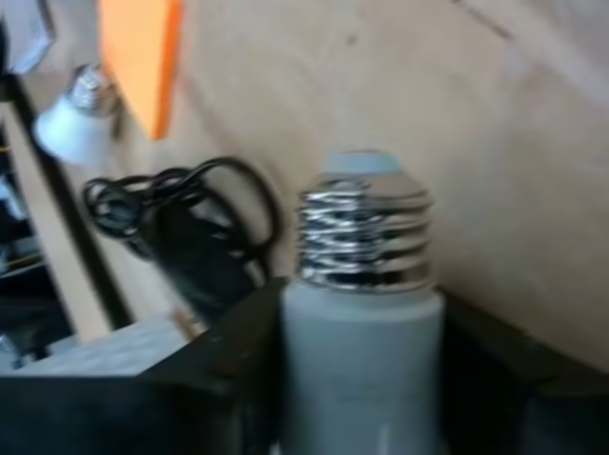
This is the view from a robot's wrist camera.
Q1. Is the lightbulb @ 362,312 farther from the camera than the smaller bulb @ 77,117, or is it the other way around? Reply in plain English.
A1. The smaller bulb is the more distant one.

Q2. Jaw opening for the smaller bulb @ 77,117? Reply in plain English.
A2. 0.040 m wide.

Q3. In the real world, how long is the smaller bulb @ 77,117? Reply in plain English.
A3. 0.063 m or so.

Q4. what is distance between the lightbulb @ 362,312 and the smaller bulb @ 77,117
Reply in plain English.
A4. roughly 0.246 m

